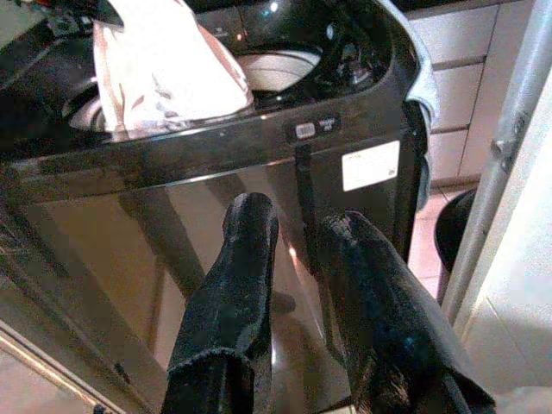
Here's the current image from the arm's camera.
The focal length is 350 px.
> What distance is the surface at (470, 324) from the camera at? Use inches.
19.3 inches
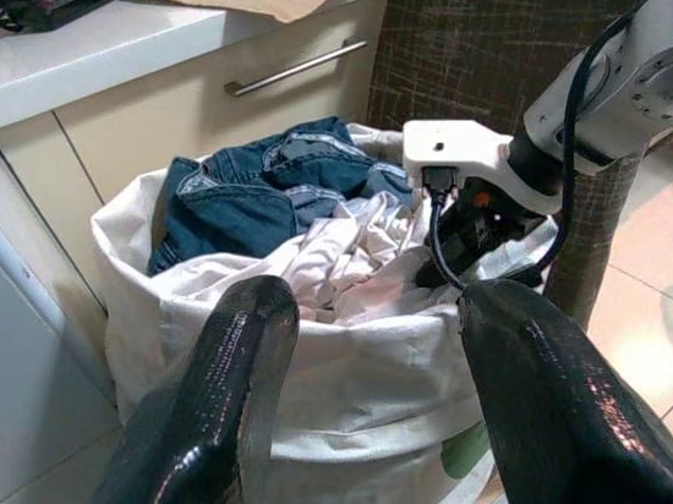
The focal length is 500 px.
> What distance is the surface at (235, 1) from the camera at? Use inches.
22.0 inches
